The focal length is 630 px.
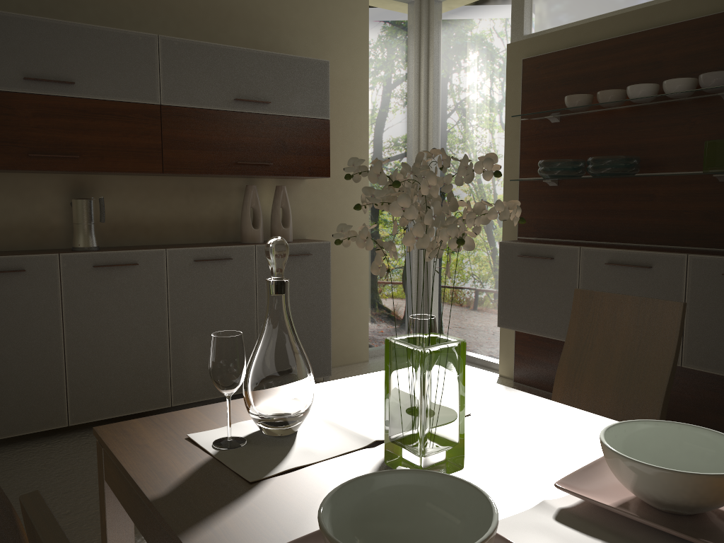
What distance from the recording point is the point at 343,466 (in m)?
1.20

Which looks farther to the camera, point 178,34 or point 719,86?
point 178,34

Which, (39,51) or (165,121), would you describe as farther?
(165,121)

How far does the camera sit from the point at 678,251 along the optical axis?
3242 mm

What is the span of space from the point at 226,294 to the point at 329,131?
132 cm

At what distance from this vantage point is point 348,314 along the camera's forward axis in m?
4.94

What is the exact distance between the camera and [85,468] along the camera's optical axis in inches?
121

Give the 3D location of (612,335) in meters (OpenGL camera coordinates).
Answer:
(0.75, -0.19, -1.89)

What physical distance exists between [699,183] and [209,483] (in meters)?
3.16

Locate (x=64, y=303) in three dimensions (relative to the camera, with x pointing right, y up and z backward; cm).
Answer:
(-163, -18, -343)

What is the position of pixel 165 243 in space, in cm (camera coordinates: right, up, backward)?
(-127, 18, -406)

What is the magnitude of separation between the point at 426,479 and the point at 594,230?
332 cm

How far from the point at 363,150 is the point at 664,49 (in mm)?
2201

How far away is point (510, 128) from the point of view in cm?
444

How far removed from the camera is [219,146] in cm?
385

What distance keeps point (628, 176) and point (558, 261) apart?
0.62 meters

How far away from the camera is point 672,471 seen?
0.92 m

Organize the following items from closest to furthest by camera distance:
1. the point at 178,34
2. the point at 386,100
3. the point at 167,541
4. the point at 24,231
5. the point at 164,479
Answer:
the point at 167,541 → the point at 164,479 → the point at 24,231 → the point at 178,34 → the point at 386,100

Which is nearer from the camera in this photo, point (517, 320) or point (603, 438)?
point (603, 438)

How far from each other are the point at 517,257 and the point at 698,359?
1232 millimetres

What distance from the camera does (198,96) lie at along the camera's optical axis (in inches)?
148

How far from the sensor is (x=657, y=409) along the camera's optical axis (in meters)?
1.72

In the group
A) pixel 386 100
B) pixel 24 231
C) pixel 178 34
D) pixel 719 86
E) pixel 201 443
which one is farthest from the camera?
pixel 386 100
